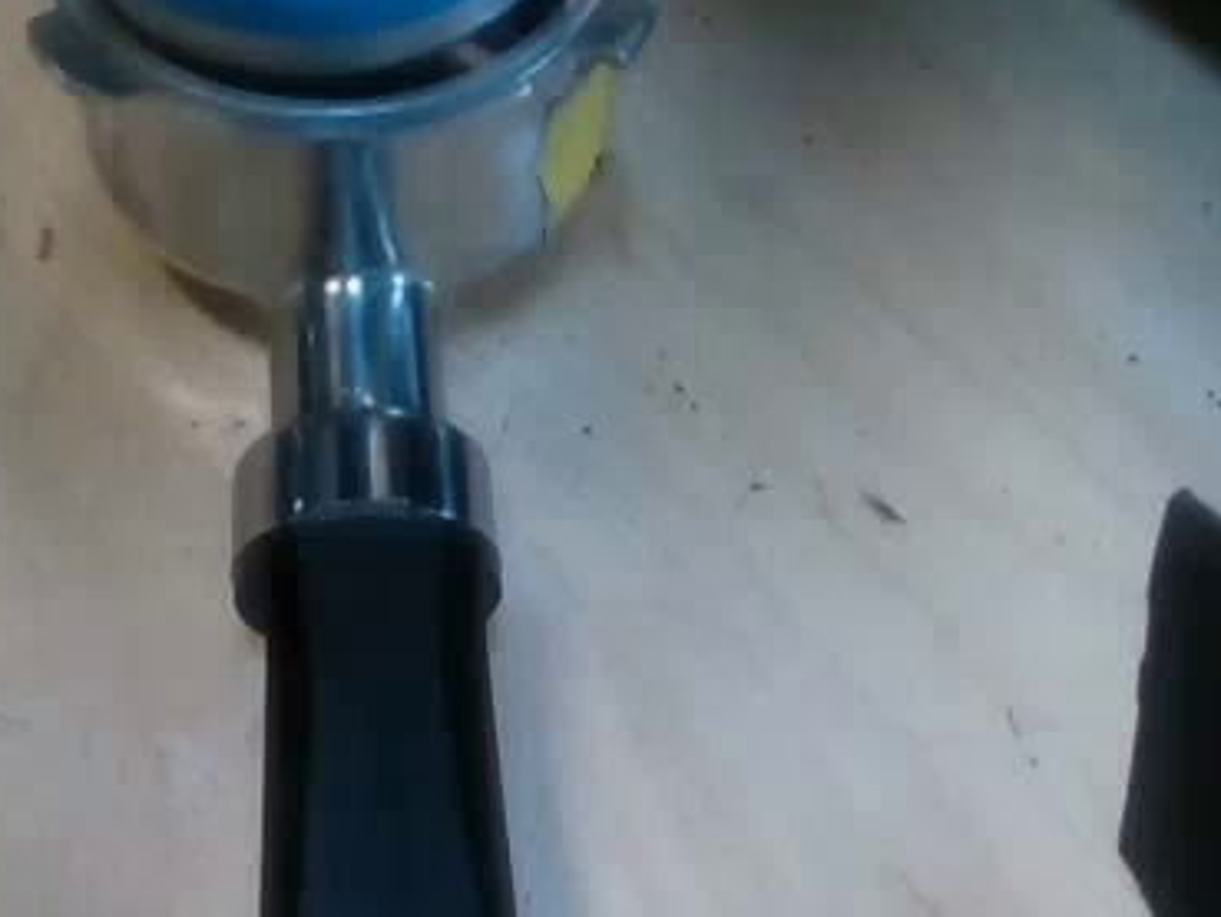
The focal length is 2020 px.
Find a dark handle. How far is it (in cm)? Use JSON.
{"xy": [385, 908], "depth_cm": 16.7}
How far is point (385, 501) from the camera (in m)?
0.19
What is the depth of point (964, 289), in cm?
23.4
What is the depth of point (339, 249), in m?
0.20
